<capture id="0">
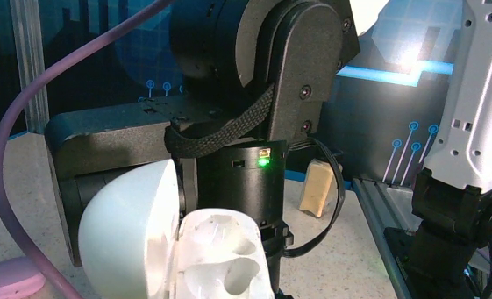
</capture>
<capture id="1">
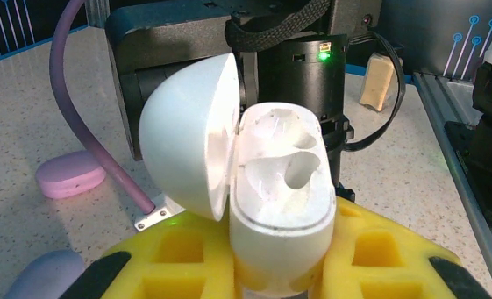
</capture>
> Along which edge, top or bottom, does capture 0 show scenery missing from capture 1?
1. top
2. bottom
1
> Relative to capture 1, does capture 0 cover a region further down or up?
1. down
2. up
2
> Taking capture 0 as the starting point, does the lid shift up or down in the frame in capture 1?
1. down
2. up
2
